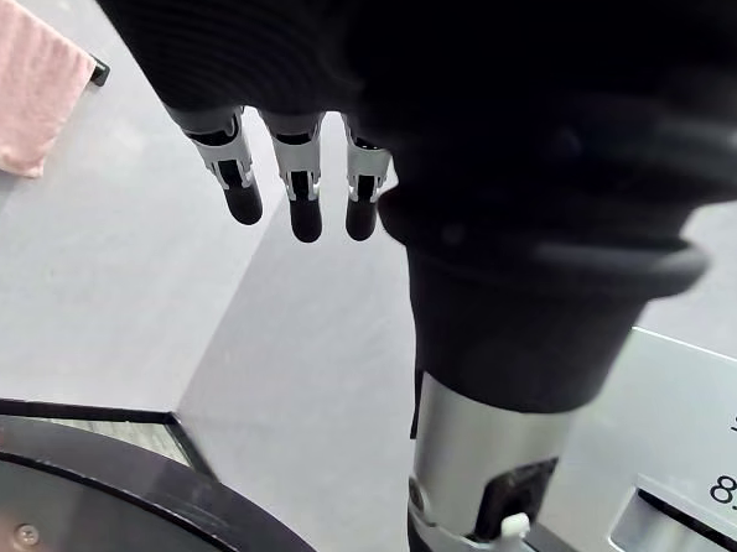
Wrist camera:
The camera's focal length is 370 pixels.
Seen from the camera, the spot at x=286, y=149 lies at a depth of 131 mm.
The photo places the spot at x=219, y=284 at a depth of 1305 mm.
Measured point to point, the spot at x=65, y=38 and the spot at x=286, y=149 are 1080 mm apart.
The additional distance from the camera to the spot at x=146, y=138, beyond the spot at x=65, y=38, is 194 mm.
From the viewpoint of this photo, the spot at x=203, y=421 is 1324 mm away.
